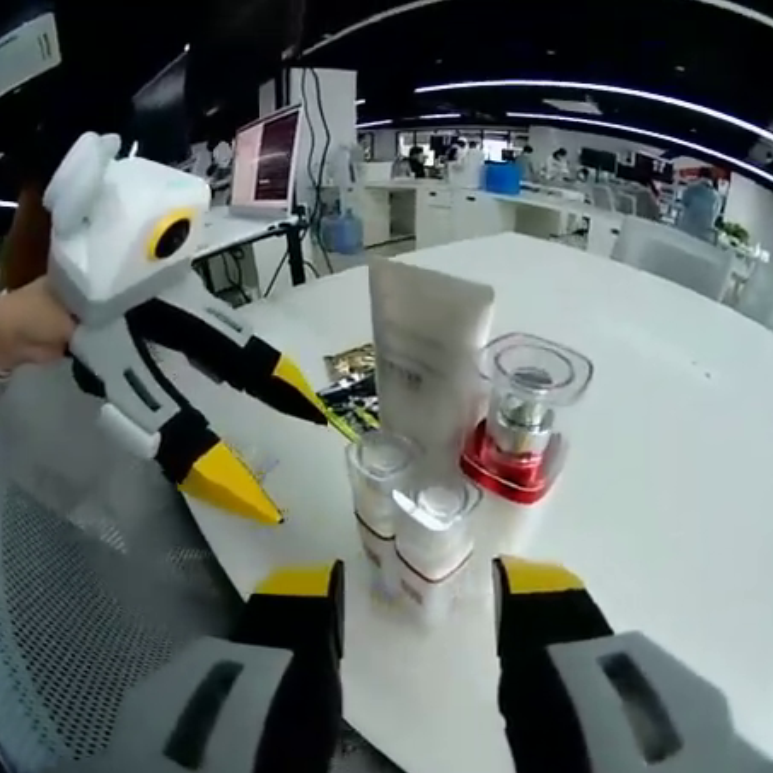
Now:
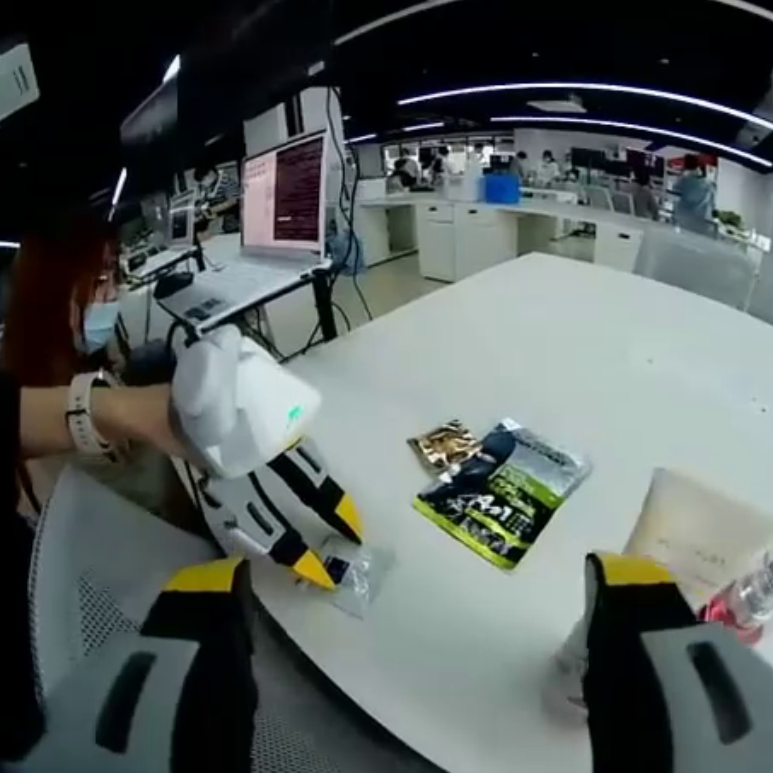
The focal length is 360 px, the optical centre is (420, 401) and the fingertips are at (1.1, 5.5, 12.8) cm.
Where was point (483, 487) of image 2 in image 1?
[371, 391]
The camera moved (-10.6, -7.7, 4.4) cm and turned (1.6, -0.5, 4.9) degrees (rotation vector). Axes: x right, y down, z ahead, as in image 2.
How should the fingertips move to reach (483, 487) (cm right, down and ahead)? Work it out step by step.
Match in image 1: (371, 391)
Lens distortion: small
Corrected for the turn = (371, 391) rotated by (-1.6, 0.5, -4.9) degrees = (374, 405)
Shift in x = 374 - 483 = -109 px
Pixels from centre = 374 - 420 = -46 px
Depth = (focal length * move right - pixels from centre * move ahead) / shift = (360 * (-10.6) - (-46) * 4.4) / (-109) = (-3816 - (-202.4)) / (-109) = -3613.6 / (-109) = 33.2 cm
Right of the camera ≈ 6.1 cm
Down from the camera ≈ 8.1 cm
From the fingertips = (right, down, depth) - fingertips = (6.1, 8.1, 33.2) - (1.1, 5.5, 12.8) = (5.0, 2.6, 20.4) cm
Would closing now pinch that exact spot? no
